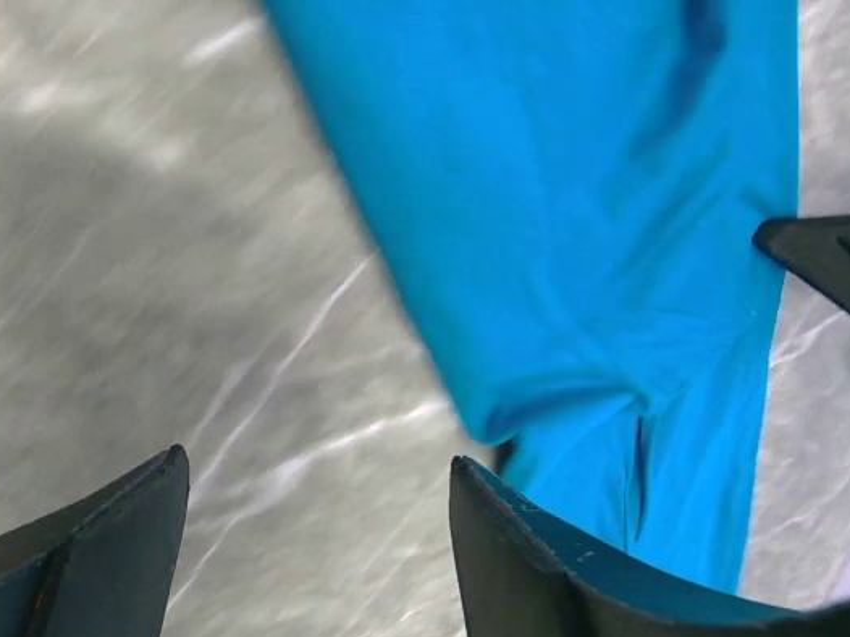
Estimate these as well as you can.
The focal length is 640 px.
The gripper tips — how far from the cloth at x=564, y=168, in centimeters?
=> About 16.1 centimeters.
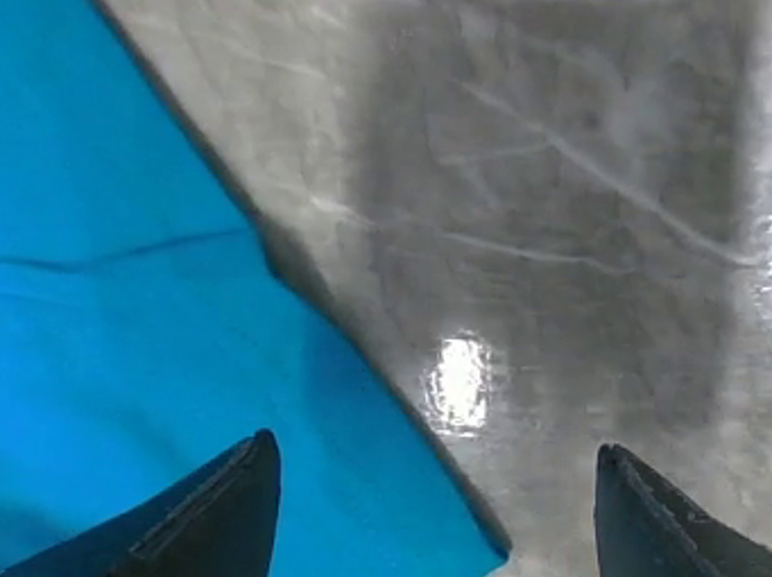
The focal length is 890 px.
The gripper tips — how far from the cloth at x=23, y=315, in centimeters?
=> About 8.8 centimeters.
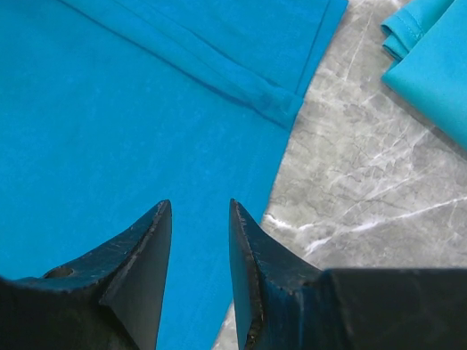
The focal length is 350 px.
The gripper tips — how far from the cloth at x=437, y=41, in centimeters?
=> About 21.1 centimeters.
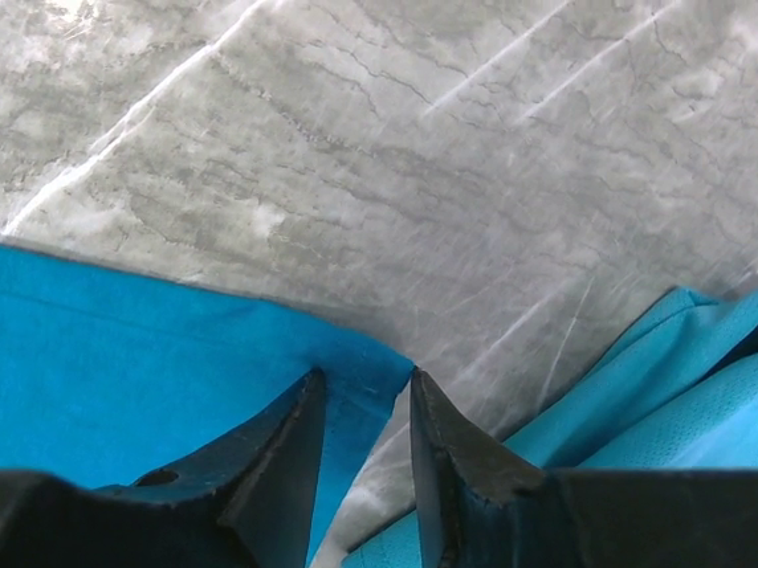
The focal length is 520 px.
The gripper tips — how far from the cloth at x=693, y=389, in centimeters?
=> About 9.7 centimeters.
